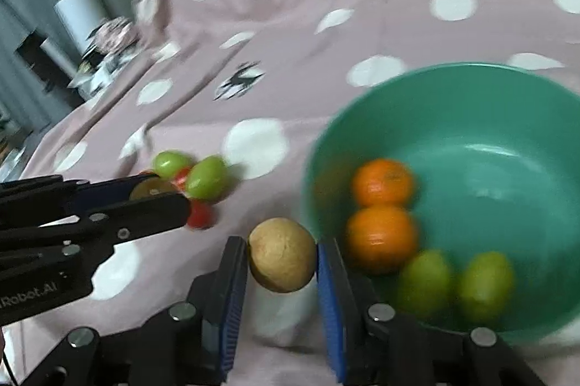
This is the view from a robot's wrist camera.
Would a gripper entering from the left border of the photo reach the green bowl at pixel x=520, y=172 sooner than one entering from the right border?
no
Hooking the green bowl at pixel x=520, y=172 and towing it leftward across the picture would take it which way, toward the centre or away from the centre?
toward the centre
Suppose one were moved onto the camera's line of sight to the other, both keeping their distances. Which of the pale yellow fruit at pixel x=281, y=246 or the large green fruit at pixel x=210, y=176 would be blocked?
the large green fruit
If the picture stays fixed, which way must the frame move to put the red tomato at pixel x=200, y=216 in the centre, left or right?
left
